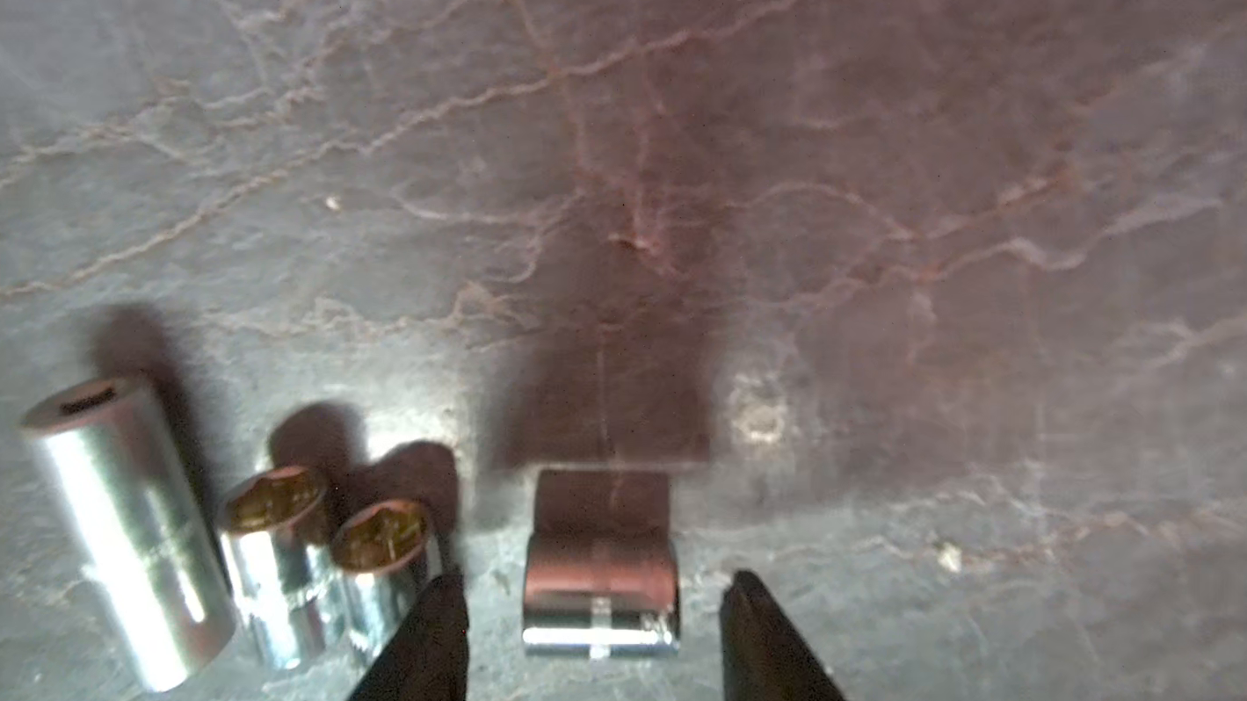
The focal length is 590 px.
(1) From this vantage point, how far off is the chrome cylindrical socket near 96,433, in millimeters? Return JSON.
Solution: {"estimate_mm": 87}
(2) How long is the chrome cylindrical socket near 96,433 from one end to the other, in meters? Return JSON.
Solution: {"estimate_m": 0.049}
